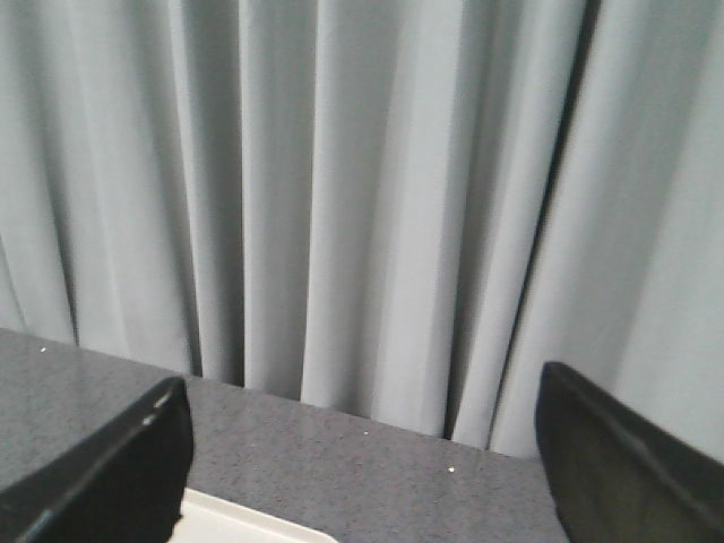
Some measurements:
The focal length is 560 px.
Q: Which sits further from the lens, point <70, 205> or point <102, 458>?
A: point <70, 205>
Q: For point <303, 316> and point <598, 214>, how much farther from the camera is the first?
A: 187 mm
Q: How far from the camera would you say point <679, 427> is?
A: 602 mm
Q: Tell me the distance from the viewpoint to point <438, 206>.
A: 590 mm
Q: In the actual world, point <70, 205> is how far from point <598, 214>?
A: 682 mm
